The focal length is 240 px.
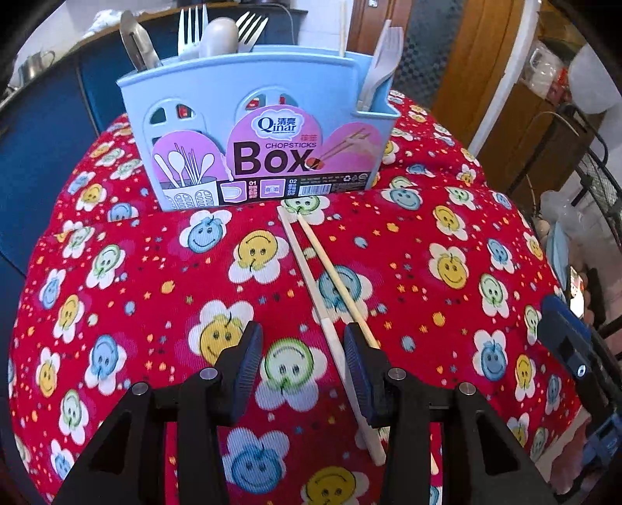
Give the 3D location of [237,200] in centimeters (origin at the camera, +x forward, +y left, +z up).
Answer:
(17.0, 5.1, 4.9)

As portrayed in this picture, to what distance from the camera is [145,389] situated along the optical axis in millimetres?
62

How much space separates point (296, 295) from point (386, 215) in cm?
9.6

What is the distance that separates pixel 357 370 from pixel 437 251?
0.390 ft

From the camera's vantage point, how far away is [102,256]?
0.14 metres

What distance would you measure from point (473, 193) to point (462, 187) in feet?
0.06

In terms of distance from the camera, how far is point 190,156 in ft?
0.42

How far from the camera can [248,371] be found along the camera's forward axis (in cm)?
9.0

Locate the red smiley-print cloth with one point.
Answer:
[136,272]

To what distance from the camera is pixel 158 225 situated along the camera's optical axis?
0.513 ft

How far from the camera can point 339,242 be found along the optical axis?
160 mm

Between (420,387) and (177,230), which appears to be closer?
(420,387)

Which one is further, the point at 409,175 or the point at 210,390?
the point at 409,175

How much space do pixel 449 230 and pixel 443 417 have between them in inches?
6.23

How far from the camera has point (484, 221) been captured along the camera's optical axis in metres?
0.19

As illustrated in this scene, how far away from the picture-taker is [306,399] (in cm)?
10.9

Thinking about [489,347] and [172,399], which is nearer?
[172,399]

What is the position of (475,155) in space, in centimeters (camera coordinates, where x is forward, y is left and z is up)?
(106.1, -101.6, 66.3)
